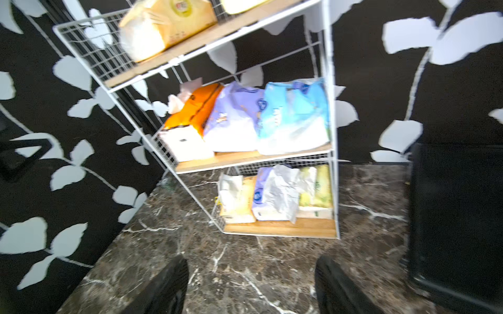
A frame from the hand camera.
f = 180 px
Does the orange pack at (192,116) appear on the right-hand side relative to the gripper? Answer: No.
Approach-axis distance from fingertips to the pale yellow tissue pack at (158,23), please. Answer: 22.8 cm.
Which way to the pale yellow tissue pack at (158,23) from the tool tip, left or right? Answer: Left.
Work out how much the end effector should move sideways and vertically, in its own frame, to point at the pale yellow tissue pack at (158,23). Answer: Left by 12.6 cm / up by 13.8 cm.
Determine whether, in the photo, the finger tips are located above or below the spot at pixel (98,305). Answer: Above.
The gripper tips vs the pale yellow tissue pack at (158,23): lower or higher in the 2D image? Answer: Lower.
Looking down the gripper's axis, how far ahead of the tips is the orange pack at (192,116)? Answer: 25.2 cm.
